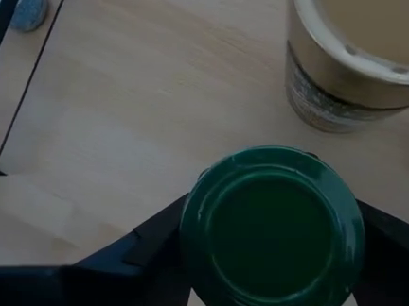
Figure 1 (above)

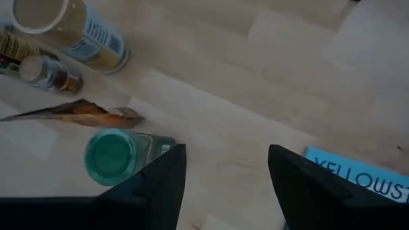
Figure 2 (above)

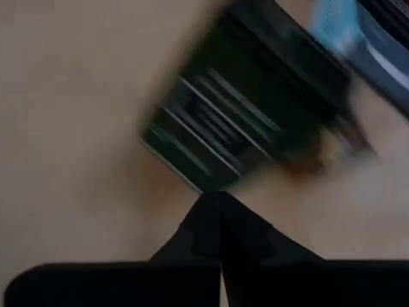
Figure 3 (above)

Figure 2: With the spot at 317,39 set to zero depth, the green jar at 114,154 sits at -8 centimetres.
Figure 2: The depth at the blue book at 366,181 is 22 centimetres.
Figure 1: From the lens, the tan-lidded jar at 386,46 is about 7 centimetres away.
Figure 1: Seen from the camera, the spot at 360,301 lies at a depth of 8 centimetres.
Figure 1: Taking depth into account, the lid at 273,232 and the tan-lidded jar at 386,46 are 5 centimetres apart.
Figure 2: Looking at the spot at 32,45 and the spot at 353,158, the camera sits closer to the spot at 353,158.
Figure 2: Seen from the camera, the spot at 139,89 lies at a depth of 29 centimetres.
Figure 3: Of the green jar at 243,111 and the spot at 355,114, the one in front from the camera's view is the green jar at 243,111.
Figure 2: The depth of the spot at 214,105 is 27 centimetres.
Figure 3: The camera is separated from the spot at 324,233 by 18 centimetres.
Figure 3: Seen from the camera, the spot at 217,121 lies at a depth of 11 centimetres.
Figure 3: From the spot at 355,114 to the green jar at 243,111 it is 22 centimetres.
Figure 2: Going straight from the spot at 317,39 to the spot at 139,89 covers 23 centimetres.
